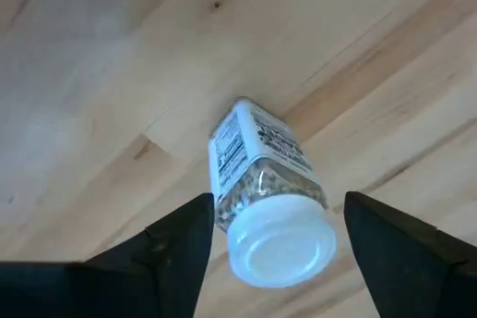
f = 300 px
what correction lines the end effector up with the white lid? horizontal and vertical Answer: 2 millimeters right / 13 millimeters down
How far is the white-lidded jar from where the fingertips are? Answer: about 16 millimeters
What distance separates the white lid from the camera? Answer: about 114 millimeters
